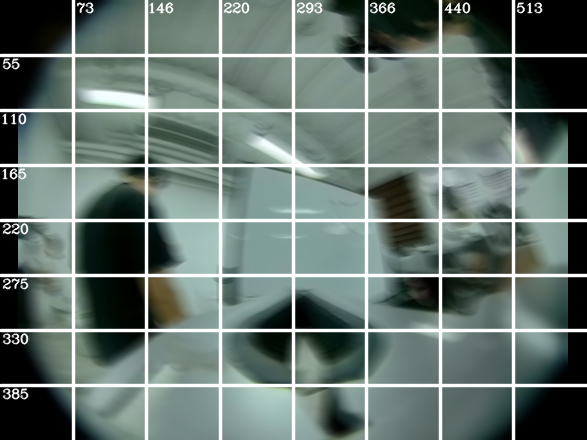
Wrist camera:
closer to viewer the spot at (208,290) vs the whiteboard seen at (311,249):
the whiteboard seen at (311,249)
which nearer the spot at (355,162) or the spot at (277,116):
the spot at (277,116)
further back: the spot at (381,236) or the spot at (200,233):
the spot at (200,233)
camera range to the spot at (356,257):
80.3 cm
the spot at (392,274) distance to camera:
92.1 cm
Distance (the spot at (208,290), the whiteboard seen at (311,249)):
198.1 cm
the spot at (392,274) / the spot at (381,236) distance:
35.3 cm
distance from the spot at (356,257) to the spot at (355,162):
201.5 cm
